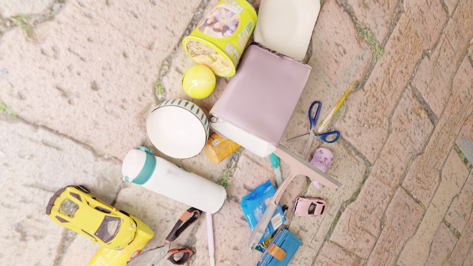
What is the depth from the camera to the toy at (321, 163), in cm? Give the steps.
Opposite edges: (328, 149), (311, 182)
Physical size across the view ≈ 10.3 cm
Size in pixels = √((328 - 311)² + (182 - 149)²) = 37 px
Focal length ≈ 340 px
Distance = focal length × physical size / size in pixels = 340 × 10.3 / 37 = 94.6 cm
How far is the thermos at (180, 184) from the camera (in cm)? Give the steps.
Opposite edges: (124, 160), (226, 199)
Physical size across the view ≈ 21.9 cm
Size in pixels = √((226 - 124)² + (199 - 160)²) = 109 px
Distance = focal length × physical size / size in pixels = 340 × 21.9 / 109 = 68.3 cm
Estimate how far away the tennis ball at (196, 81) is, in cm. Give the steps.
Opposite edges: (198, 64), (198, 99)
Physical size across the view ≈ 6.7 cm
Size in pixels = 99 - 64 = 35 px
Distance = focal length × physical size / size in pixels = 340 × 6.7 / 35 = 65.1 cm
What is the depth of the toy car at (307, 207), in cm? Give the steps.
Opposite edges: (293, 206), (325, 208)
Physical size across the view ≈ 9.1 cm
Size in pixels = √((325 - 293)² + (208 - 206)²) = 32 px
Distance = focal length × physical size / size in pixels = 340 × 9.1 / 32 = 96.7 cm
